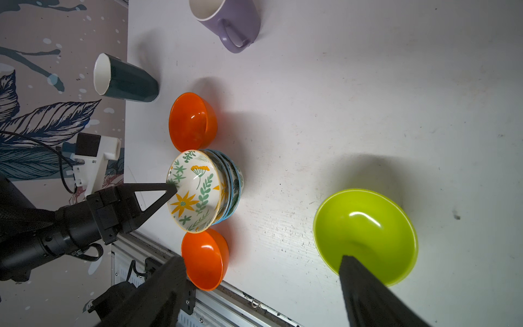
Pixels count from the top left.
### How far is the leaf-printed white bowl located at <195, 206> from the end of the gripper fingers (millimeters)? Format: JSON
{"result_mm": 250}

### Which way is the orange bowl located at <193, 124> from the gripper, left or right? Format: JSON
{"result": "left"}

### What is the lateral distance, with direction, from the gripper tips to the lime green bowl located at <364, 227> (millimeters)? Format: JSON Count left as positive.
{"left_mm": -142}

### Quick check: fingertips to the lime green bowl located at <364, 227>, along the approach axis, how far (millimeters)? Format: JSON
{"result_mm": 130}

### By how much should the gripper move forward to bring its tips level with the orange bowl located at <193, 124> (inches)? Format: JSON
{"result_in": 12.8}

